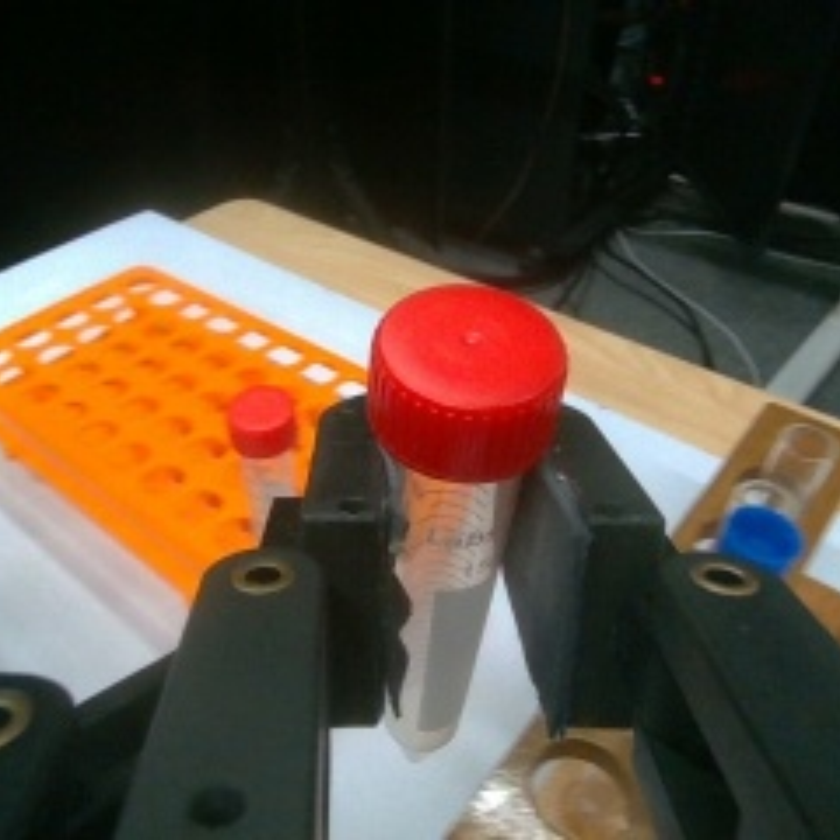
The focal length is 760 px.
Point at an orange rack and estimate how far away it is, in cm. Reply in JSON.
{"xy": [103, 379], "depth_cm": 35.1}
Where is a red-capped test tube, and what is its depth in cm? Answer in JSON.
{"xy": [470, 348], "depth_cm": 7.5}
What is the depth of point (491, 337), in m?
0.076
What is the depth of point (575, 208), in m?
1.696
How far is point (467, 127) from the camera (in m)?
1.545
